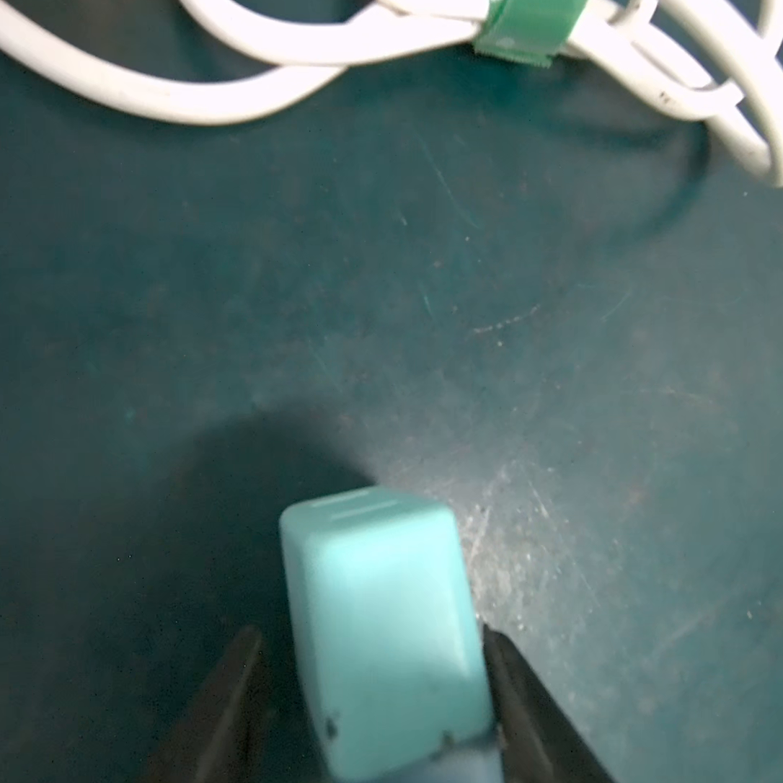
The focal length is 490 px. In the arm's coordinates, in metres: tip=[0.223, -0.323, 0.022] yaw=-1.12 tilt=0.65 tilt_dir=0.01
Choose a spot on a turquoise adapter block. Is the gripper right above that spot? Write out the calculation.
Turquoise adapter block: pixel (378, 605)
Where the gripper would land: (370, 660)
Gap right in the image: about -0.006 m
Gap up in the image: about 0.017 m
Image right, in the arm's axes = (cos(yaw), sin(yaw)) = (cos(-1.12), sin(-1.12)) = (0.436, -0.900)
Image up, in the arm's axes = (-sin(yaw), cos(yaw)) = (0.900, 0.436)
Move = gap right * image right + gap up * image up = -0.006 * (0.436, -0.900) + 0.017 * (0.900, 0.436) = (0.013, 0.013) m
Target = tip + move = (0.223, -0.323) + (0.013, 0.013) = (0.236, -0.310) m
Length of the move = sqrt(0.013^2 + 0.013^2) = 0.018 m
Lined up (within 0.02 m)? 0.018 < 0.02, so yes
